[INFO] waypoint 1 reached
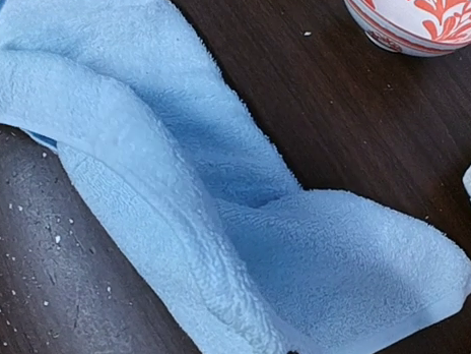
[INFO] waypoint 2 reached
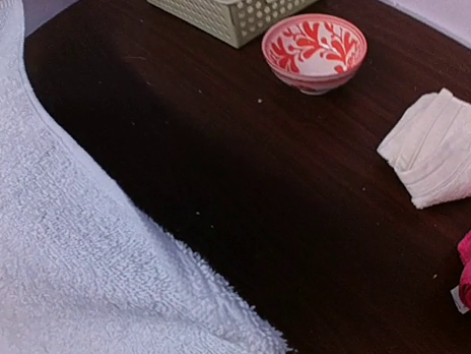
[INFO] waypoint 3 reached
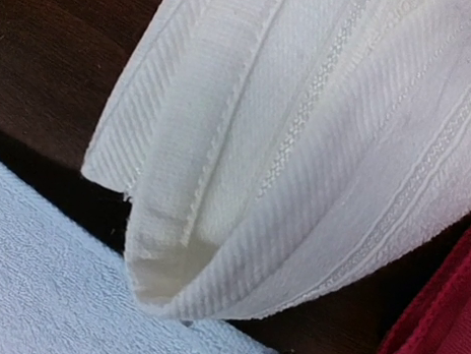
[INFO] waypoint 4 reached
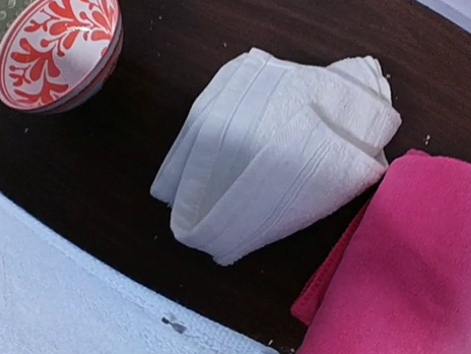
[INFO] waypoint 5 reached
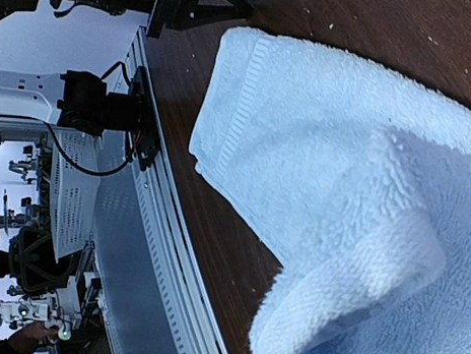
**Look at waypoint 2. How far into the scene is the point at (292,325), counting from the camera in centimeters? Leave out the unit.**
26.1

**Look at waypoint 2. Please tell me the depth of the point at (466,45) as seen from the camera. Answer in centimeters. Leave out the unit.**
40.5

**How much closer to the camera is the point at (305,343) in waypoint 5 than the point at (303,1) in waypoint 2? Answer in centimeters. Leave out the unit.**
37.9

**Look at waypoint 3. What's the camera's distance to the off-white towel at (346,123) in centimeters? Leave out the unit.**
7.1

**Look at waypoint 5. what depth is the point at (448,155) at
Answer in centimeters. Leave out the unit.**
16.1

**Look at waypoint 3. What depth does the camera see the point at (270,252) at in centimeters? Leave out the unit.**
7.2

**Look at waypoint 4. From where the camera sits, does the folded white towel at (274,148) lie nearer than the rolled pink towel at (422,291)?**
No

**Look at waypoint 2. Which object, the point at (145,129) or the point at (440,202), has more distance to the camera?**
point at (145,129)

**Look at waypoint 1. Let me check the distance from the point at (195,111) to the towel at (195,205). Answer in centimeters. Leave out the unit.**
8.4

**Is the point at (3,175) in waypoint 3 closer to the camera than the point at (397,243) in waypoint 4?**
Yes

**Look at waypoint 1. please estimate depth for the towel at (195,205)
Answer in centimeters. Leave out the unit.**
15.4

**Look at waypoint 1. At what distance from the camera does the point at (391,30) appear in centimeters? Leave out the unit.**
18.3

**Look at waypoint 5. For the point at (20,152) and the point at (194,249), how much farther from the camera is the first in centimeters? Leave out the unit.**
300.9

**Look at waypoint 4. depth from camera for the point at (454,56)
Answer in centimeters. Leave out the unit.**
24.6

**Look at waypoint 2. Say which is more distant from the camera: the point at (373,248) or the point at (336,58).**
point at (336,58)

